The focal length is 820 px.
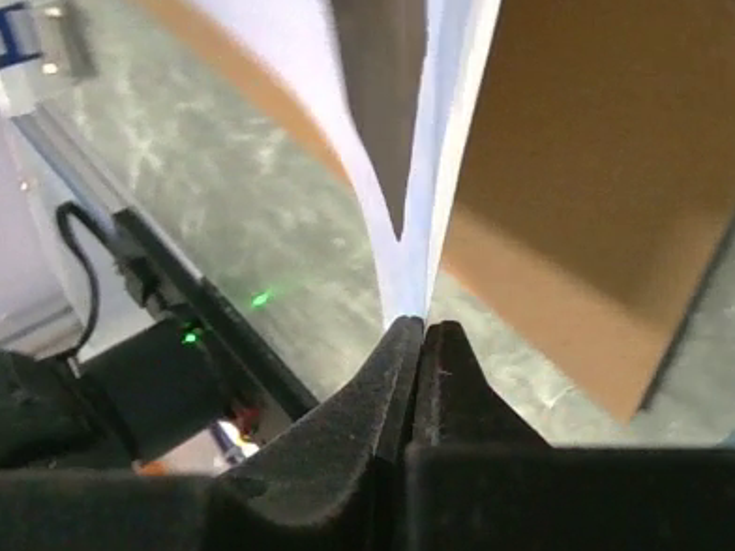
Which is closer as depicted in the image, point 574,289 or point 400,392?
point 400,392

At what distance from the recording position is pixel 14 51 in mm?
393

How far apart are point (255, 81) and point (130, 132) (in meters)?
0.16

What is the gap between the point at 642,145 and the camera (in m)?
0.16

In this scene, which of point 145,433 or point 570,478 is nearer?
point 570,478

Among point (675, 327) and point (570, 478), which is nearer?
point (570, 478)

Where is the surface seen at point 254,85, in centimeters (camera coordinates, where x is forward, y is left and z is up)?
(28.7, 3.9, 6.7)

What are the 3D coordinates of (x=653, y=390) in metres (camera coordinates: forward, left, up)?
(0.199, -0.072, -0.029)

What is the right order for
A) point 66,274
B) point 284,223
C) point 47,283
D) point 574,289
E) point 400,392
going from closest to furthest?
point 400,392 → point 574,289 → point 284,223 → point 66,274 → point 47,283

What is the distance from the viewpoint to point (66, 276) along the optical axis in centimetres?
69.9

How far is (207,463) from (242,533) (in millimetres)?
474

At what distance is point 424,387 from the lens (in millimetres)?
107

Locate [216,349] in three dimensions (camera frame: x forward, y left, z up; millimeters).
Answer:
(428, 75, -37)

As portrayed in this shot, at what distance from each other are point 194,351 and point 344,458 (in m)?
0.35

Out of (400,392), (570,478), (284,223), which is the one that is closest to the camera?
(570,478)

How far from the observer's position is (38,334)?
2.503ft

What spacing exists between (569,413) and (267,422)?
0.23m

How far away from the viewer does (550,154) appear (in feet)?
0.61

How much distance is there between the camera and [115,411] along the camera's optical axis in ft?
1.33

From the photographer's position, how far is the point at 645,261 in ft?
0.58

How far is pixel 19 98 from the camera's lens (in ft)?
1.34

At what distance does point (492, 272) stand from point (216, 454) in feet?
1.01

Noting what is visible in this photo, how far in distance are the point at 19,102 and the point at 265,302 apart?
0.516 feet
